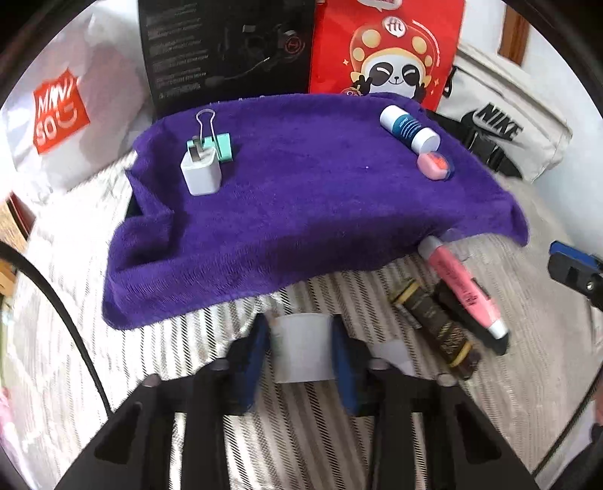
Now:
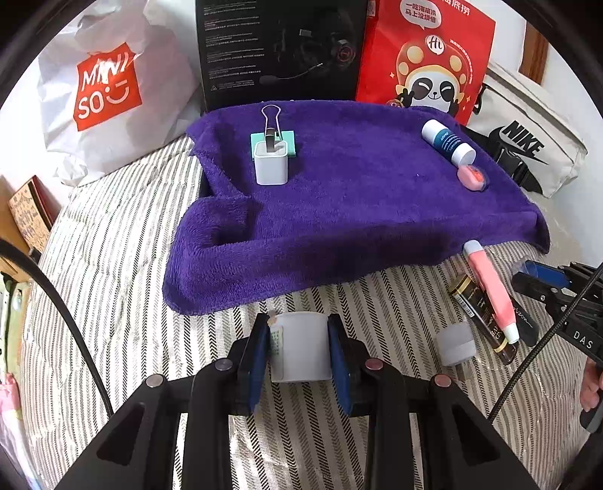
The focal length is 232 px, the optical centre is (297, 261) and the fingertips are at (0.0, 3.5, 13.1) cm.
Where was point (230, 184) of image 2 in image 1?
[156, 201]
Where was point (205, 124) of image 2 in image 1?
[148, 136]
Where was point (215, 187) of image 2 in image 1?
[141, 206]
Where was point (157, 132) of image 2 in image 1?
[109, 146]
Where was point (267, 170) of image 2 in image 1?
[196, 180]
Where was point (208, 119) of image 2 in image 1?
[151, 130]
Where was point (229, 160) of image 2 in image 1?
[165, 172]
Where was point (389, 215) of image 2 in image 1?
[322, 215]
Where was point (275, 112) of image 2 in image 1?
[209, 117]
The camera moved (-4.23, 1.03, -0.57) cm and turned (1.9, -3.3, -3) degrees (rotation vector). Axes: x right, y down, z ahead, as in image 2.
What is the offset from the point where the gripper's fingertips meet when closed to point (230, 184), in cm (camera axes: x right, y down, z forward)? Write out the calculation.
Same point in image 1: (156, 201)
Lens distortion: too large to triangulate
Depth ≈ 14.9 cm
Right of the camera ≈ -4.7 cm
Down from the camera ≈ -5.3 cm
From the fingertips = (right, down, depth) - fingertips = (-4.7, -5.3, 14.9) - (0.0, 3.5, 13.1) = (-4.7, -8.8, 1.8) cm
Is that point where the fingertips would close? no
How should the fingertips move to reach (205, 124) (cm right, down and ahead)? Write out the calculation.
Same point in image 1: (148, 136)
Lens distortion: too large to triangulate
Depth ≈ 19.3 cm
Right of the camera ≈ -9.4 cm
Down from the camera ≈ -14.0 cm
From the fingertips = (right, down, depth) - fingertips = (-9.4, -14.0, 19.3) - (0.0, 3.5, 13.1) = (-9.4, -17.5, 6.2) cm
Is that point where the fingertips would close? no
